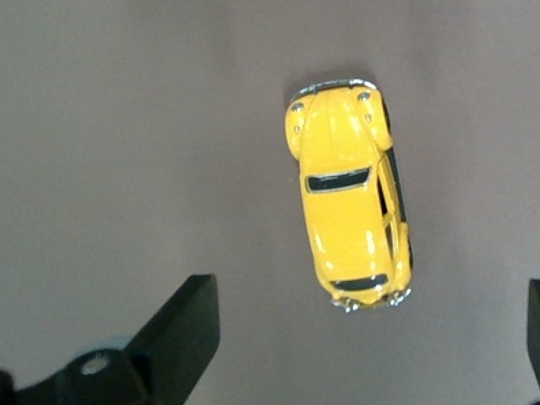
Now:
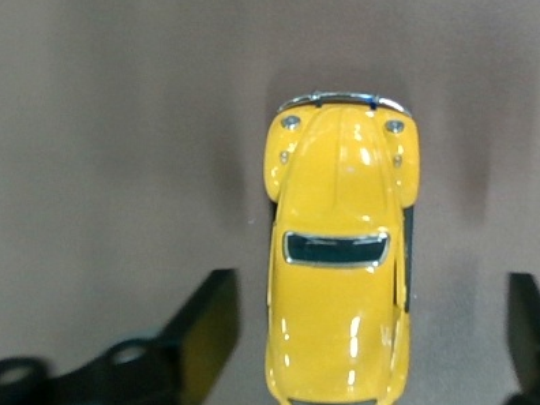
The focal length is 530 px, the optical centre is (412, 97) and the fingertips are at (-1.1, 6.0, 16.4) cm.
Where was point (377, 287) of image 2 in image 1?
[369, 198]
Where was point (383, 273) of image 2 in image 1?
[370, 189]
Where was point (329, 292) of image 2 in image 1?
[339, 206]
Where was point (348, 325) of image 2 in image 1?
[355, 225]
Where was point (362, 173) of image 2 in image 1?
[347, 132]
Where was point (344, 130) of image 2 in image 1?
[331, 106]
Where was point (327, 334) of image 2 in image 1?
[344, 233]
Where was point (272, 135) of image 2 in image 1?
[287, 118]
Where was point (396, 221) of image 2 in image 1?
[375, 157]
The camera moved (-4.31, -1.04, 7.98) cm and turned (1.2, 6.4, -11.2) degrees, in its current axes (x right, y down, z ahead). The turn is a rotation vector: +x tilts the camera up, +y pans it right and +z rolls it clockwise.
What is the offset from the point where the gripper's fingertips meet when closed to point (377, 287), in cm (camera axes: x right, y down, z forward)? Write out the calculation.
Match in image 1: (369, 198)
Lens distortion: small
With the camera's turn undone = (369, 198) rotated by (-1.2, -6.4, 11.2) degrees = (288, 195)
Parallax in y = 195 - 287 = -92 px
Pixels from centre = 195 - 97 = 98 px
Depth = (focal length * move down - pixels from centre * move ahead) / parallax = (530 * (-1.04) - 98 * 7.98) / (-92) = (-551.2 - 782.04) / (-92) = -1333.24 / (-92) = 14.5 cm
Right of the camera = (x - centre x) * depth / focal length = (377 - 412) * 14.5 / 530 = -1.0 cm
Down from the camera = (y - centre y) * depth / focal length = (287 - 97) * 14.5 / 530 = 5.2 cm
From the fingertips = (right, down, depth) - fingertips = (-1.0, 5.2, 14.5) - (-1.1, 6.0, 16.4) = (0.1, -0.8, -1.9) cm
Between the fingers? yes
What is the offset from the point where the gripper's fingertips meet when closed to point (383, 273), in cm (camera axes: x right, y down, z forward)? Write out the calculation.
Match in image 1: (370, 189)
Lens distortion: small
With the camera's turn undone = (370, 189) rotated by (-1.2, -6.4, 11.2) degrees = (291, 186)
Parallax in x = 291 - 383 = -92 px
Pixels from centre = 291 - 412 = -121 px
Depth = (focal length * move right - pixels from centre * move ahead) / parallax = (530 * (-4.31) - (-121) * 7.98) / (-92) = (-2284.3 - (-965.58)) / (-92) = -1318.72 / (-92) = 14.3 cm
Right of the camera = (x - centre x) * depth / focal length = (383 - 412) * 14.3 / 530 = -0.8 cm
Down from the camera = (y - centre y) * depth / focal length = (273 - 97) * 14.3 / 530 = 4.7 cm
From the fingertips = (right, down, depth) - fingertips = (-0.8, 4.7, 14.3) - (-1.1, 6.0, 16.4) = (0.3, -1.3, -2.1) cm
Between the fingers? maybe
